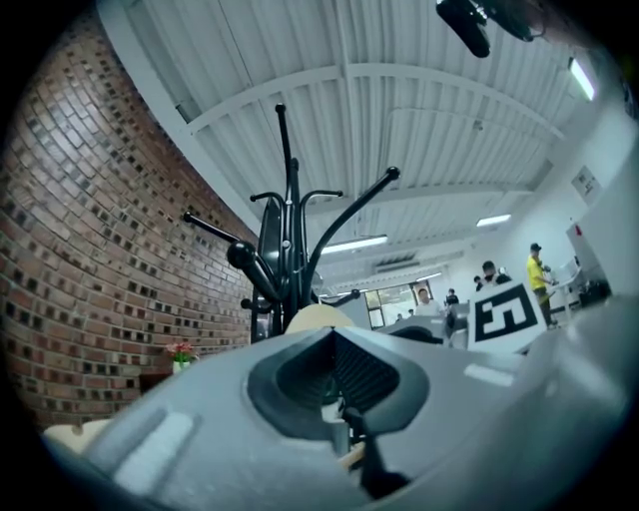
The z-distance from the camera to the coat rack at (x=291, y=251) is 21.7 cm.
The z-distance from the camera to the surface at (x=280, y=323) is 18.1 cm.
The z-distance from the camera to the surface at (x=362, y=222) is 237.7 cm.
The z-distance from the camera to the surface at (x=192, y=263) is 80.1 cm.
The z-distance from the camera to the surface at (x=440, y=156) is 133.4 cm.
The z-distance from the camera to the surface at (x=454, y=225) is 267.1 cm.
